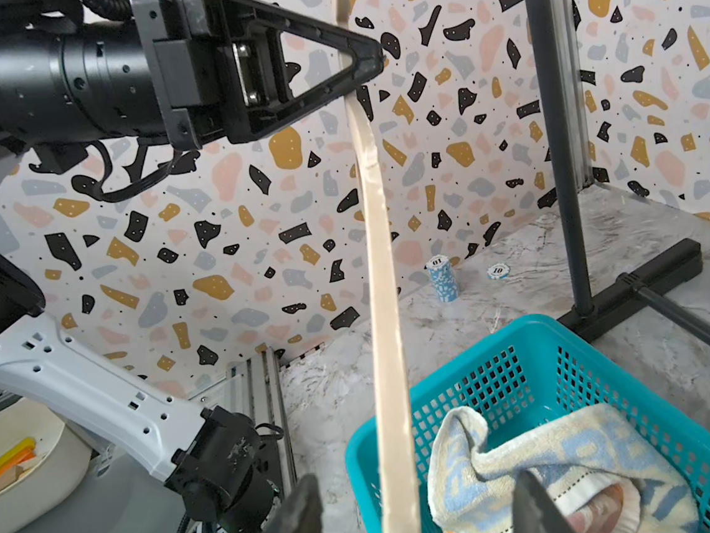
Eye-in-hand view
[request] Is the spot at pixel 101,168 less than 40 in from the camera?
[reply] yes
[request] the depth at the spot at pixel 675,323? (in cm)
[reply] 46.4 cm
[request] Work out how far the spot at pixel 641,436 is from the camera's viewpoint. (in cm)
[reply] 32.3 cm
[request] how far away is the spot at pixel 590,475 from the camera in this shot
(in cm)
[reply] 31.4 cm
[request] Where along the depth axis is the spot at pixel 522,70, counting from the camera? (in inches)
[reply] 29.4 in
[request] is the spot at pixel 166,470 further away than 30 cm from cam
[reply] yes
